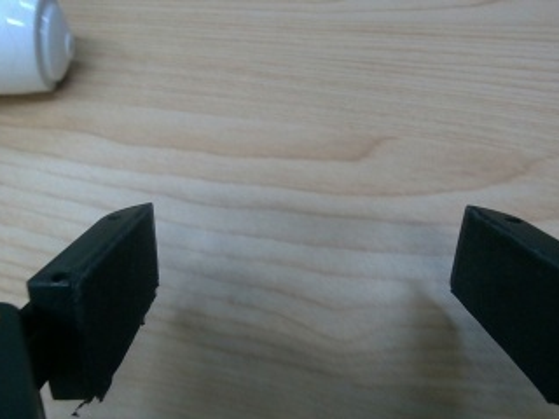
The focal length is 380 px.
Which has more distance from the camera: pixel 39,91 or pixel 95,376? pixel 39,91
What depth would a depth sensor at the camera report for pixel 496,360 in m? A rough figure will do. 0.10
Which of these is closer to the viewer: pixel 266,86 or pixel 177,168? pixel 177,168
What is the distance between the camera and pixel 299,245 in m? A rough figure will do. 0.12
Pixel 88,130 — depth in m? A rough figure will do. 0.14
How distant is pixel 88,130 from pixel 39,91 in m? A rough figure will do. 0.03
Pixel 177,168 is how far from pixel 299,245 in m? A rough figure will do. 0.05
